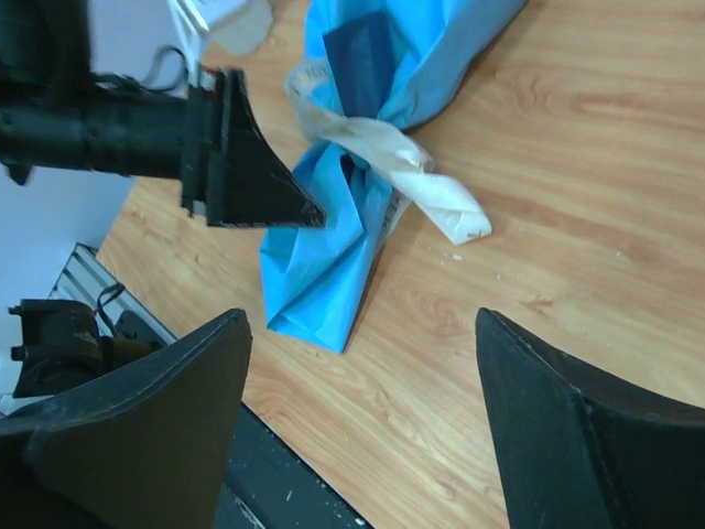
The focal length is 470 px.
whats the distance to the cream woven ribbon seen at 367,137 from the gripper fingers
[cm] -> Close to 26.0 cm.
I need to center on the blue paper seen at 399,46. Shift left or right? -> Right, no doubt.
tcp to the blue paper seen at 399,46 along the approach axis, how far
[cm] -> About 32.8 cm along the axis.
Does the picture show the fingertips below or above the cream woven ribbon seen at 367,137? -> In the picture, the fingertips are below the cream woven ribbon seen at 367,137.
